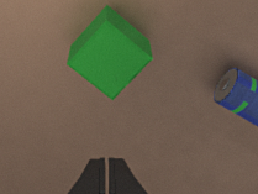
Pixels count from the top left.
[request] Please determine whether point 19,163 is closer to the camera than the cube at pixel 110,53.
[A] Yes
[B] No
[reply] B
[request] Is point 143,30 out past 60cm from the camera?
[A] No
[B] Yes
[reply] A
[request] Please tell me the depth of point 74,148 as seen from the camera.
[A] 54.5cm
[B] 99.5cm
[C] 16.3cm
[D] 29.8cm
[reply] D
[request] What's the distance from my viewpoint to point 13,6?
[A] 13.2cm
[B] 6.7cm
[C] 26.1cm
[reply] C
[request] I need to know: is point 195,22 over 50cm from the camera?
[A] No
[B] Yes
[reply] A
